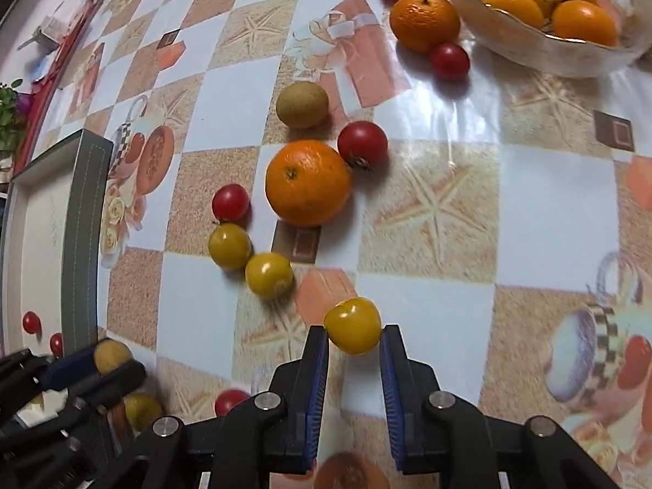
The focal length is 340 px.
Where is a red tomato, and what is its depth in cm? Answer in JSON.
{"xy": [361, 141], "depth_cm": 14.1}
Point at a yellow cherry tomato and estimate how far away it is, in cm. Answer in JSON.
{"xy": [352, 324], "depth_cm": 11.8}
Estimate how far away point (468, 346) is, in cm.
13.7
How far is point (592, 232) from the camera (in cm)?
12.6
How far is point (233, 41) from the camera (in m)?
0.200
